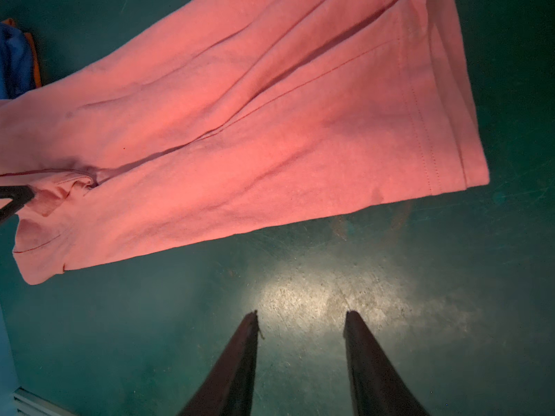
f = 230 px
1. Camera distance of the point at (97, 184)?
approximately 32.3 centimetres
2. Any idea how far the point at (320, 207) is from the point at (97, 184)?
approximately 30.1 centimetres
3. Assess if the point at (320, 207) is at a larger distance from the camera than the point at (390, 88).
yes
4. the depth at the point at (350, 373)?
approximately 9.1 centimetres
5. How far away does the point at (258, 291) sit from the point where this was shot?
approximately 24.9 centimetres
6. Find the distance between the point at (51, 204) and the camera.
approximately 35.5 centimetres
